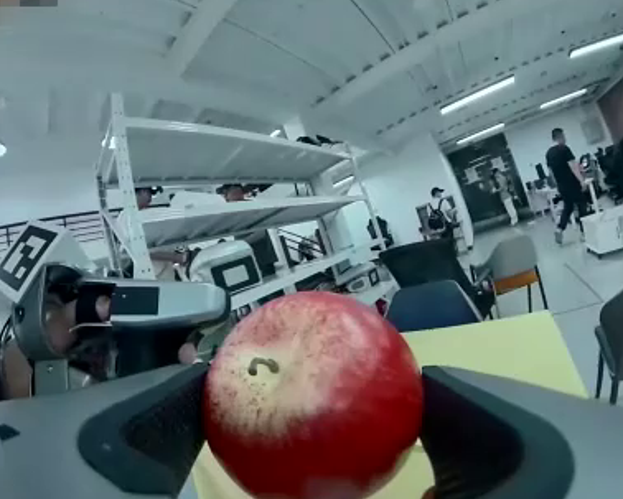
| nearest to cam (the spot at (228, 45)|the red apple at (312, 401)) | red apple at (312, 401) |
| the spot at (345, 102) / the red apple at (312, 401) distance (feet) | 11.4 |
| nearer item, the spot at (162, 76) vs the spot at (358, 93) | spot at (162, 76) |
